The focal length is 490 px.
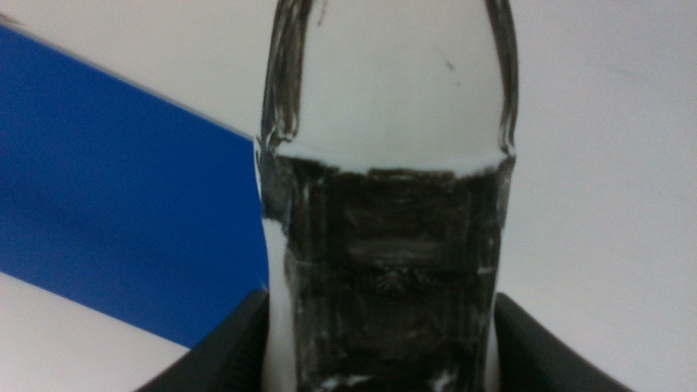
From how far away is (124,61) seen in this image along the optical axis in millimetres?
203

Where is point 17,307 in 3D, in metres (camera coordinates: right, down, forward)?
(-0.144, 0.049, 0.216)

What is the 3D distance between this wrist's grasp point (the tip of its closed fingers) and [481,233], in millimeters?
114

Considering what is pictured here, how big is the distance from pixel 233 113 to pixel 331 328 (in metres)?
0.146

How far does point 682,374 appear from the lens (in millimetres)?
245

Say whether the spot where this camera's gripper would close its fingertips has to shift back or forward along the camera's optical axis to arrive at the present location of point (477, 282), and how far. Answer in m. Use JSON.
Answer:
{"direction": "forward", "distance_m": 0.084}

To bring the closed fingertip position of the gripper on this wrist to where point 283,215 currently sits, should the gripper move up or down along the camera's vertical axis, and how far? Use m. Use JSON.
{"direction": "up", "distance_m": 0.028}

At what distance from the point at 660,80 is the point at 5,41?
10.94 inches

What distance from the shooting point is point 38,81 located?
0.201 meters

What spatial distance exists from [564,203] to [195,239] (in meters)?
0.167

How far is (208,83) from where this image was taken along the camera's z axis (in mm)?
206

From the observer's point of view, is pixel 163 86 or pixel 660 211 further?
pixel 660 211

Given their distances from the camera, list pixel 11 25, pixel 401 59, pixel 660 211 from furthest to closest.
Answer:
pixel 660 211, pixel 11 25, pixel 401 59

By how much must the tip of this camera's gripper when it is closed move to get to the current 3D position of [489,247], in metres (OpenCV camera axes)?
(0.057, -0.008, 0.103)

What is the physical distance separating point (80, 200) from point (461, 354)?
18.4 centimetres

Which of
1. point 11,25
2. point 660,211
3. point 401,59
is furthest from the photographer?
point 660,211

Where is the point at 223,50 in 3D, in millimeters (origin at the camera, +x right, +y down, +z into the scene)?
(-52, -60, 206)

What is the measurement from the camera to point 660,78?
220 millimetres

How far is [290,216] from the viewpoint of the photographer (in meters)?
0.081

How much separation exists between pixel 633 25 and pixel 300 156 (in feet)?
0.663

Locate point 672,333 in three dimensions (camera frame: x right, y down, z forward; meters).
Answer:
(0.158, 0.068, 0.241)

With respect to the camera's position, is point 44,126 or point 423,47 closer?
point 423,47

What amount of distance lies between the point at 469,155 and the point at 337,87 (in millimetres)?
24

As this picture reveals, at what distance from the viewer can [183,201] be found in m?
0.210

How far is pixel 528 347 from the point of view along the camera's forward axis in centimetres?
8.9

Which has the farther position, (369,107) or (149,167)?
(149,167)

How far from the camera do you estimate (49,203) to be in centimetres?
20.8
